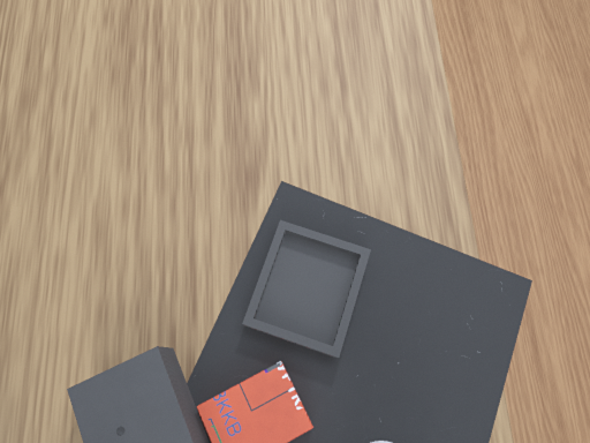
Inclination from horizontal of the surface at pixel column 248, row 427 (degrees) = 0
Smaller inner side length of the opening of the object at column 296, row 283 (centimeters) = 9
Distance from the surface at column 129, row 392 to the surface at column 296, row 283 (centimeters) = 19
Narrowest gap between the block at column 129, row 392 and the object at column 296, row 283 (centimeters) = 8
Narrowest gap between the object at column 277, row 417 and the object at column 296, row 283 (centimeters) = 2
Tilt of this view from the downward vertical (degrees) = 17
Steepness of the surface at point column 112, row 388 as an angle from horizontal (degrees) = 0
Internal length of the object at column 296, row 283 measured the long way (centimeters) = 10
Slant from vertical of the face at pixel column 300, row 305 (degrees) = 90
